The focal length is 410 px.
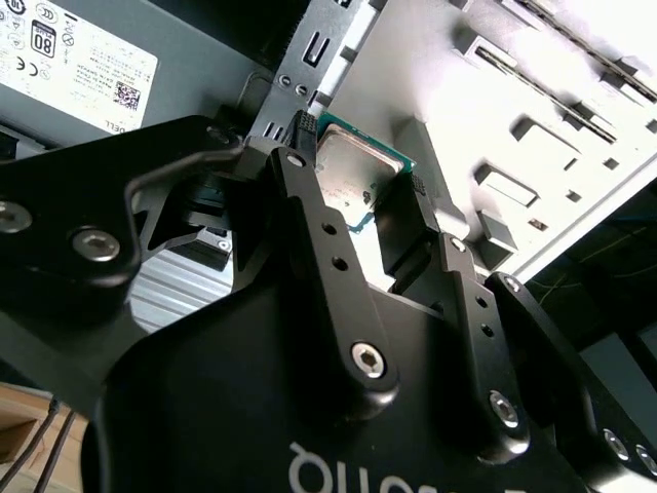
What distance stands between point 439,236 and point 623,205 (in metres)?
1.46

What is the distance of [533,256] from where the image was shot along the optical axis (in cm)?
42.2

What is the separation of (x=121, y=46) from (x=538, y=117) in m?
0.30

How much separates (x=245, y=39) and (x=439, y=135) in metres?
0.21

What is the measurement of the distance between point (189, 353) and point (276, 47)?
0.16m

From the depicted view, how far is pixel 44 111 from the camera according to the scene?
0.579 ft

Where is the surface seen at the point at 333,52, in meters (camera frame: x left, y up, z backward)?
(-0.003, 0.068, -0.143)

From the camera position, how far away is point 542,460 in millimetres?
79

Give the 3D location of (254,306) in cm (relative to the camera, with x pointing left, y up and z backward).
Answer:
(1.3, -1.1, -7.6)

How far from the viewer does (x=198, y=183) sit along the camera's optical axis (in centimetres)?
10.4

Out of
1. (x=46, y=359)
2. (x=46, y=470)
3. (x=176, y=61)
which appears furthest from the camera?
(x=46, y=470)

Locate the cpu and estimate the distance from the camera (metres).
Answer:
[353,177], 0.151 metres

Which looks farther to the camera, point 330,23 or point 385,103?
point 385,103

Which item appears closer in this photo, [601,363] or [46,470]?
[46,470]

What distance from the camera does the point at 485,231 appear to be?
36.2cm

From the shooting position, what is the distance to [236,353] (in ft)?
0.22

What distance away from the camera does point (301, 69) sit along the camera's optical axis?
0.15m

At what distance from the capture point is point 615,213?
128.8 centimetres
